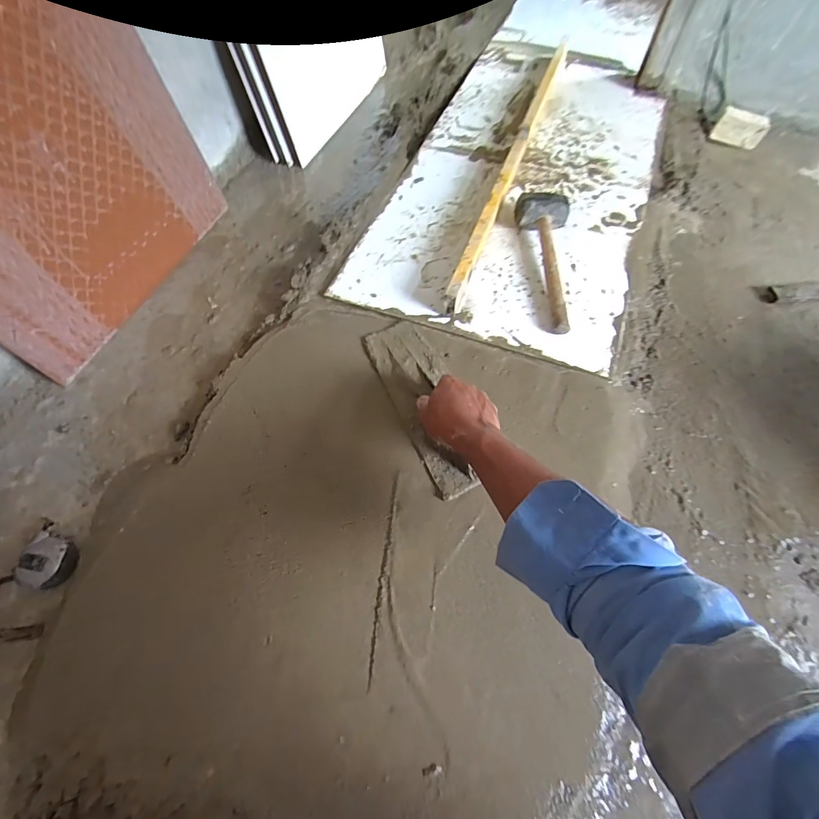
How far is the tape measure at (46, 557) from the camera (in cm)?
53.8
